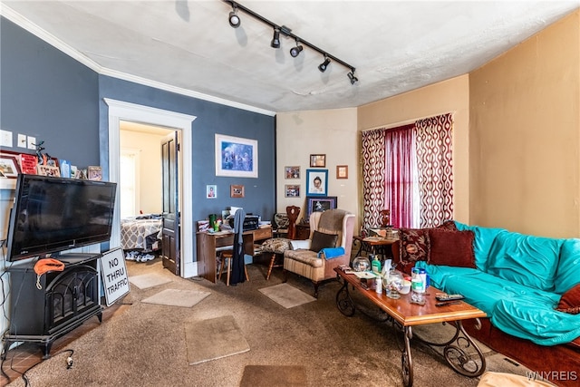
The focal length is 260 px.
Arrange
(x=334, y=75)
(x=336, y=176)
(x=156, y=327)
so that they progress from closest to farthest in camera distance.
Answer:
(x=156, y=327), (x=334, y=75), (x=336, y=176)

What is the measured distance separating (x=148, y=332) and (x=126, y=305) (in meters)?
0.80

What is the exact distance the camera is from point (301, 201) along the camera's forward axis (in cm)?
488

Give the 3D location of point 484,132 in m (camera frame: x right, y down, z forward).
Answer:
(2.37, -0.74, 3.17)

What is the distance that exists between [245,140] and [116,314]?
3.06m

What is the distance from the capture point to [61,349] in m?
2.19

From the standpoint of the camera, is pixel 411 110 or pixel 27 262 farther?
pixel 411 110

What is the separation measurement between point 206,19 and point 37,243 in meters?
2.35

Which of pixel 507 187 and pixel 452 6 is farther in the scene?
pixel 507 187

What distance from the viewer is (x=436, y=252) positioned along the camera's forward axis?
9.79 feet

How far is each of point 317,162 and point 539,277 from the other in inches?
130

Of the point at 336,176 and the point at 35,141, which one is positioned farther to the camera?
the point at 336,176

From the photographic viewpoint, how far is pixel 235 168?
4469 millimetres

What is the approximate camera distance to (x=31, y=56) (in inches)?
93.0

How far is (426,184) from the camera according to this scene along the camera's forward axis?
12.4 ft

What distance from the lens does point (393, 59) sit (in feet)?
9.95

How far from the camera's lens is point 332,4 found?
212cm

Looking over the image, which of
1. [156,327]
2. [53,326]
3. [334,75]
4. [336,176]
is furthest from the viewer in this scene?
[336,176]

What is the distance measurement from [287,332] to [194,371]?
0.85m

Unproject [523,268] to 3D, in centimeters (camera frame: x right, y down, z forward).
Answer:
(217, 70, 243)

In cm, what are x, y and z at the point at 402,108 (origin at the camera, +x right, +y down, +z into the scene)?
(176, -133, 406)

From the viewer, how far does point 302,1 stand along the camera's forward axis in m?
2.08

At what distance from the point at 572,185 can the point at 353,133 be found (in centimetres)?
293
